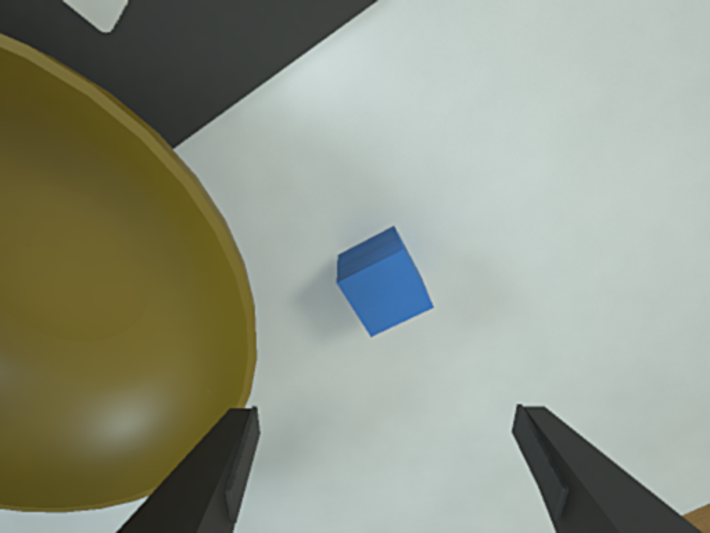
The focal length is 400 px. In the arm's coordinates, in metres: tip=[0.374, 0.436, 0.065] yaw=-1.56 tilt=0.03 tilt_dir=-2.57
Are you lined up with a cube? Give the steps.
Cube: at (382, 282)
Going straight down, the gripper lands at: (374, 321)
Offset right in the image ≈ 0.003 m
Offset up in the image ≈ 0.018 m
Image right, in the arm's axes = (cos(yaw), sin(yaw)) = (cos(-1.56), sin(-1.56)) = (0.011, -1.000)
Image up, in the arm's axes = (-sin(yaw), cos(yaw)) = (1.000, 0.011)
Move = offset right · image right + offset up · image up = 0.003 · (0.011, -1.000) + 0.018 · (1.000, 0.011) = (0.018, -0.003) m
Target = tip + move = (0.374, 0.436) + (0.018, -0.003) = (0.392, 0.433) m
Distance to move = √(0.018² + (-0.003)²) = 0.018 m
Lined up (within 0.02 m)? 0.018 < 0.02, so yes
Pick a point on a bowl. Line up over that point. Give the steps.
Bowl: at (106, 297)
Going straight down, the gripper lands at: (374, 321)
Offset right in the image ≈ -0.118 m
Offset up in the image ≈ 0.000 m
Image right, in the arm's axes = (cos(yaw), sin(yaw)) = (cos(-1.56), sin(-1.56)) = (0.011, -1.000)
Image up, in the arm's axes = (-sin(yaw), cos(yaw)) = (1.000, 0.011)
Move = offset right · image right + offset up · image up = -0.118 · (0.011, -1.000) + 0.000 · (1.000, 0.011) = (-0.001, 0.118) m
Target = tip + move = (0.374, 0.436) + (-0.001, 0.118) = (0.373, 0.554) m
Distance to move = √((-0.001)² + 0.118²) = 0.118 m
Lined up before moving (within 0.02 m)? 0.118 ≥ 0.02, so no
